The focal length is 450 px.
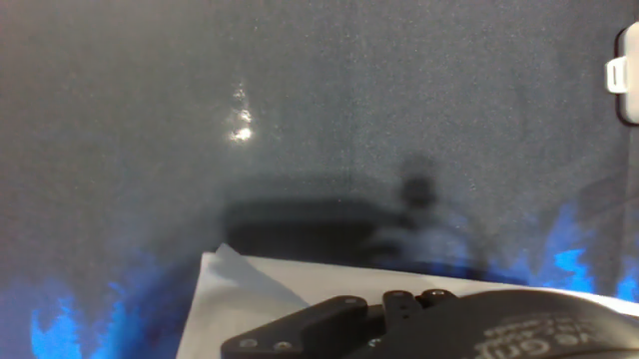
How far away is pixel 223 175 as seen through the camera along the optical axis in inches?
11.37

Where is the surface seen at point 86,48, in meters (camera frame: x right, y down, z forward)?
(-0.144, -0.080, 0.272)

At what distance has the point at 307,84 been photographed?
29.6 cm

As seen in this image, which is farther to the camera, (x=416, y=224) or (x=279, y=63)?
(x=416, y=224)

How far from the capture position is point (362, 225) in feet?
1.00

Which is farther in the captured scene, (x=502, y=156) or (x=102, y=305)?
(x=502, y=156)

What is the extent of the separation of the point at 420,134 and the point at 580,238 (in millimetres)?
147

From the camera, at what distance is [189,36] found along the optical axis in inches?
11.11

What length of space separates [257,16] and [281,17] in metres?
0.01

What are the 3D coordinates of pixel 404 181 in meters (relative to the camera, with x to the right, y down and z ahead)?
(0.054, 0.000, 0.310)

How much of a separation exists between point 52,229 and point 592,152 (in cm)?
37.0

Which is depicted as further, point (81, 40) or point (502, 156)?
point (502, 156)

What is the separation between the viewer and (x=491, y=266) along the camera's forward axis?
0.33 metres

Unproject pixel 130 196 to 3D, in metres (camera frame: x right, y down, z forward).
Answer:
(-0.121, 0.010, 0.280)

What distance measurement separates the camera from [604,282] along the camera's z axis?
34.2cm

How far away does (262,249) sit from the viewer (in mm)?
295

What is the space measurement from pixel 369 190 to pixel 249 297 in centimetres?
10.6

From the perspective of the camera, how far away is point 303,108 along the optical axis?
0.971 feet

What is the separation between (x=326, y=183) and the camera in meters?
0.30

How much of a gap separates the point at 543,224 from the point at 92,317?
31.1 centimetres

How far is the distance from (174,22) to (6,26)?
0.10 meters
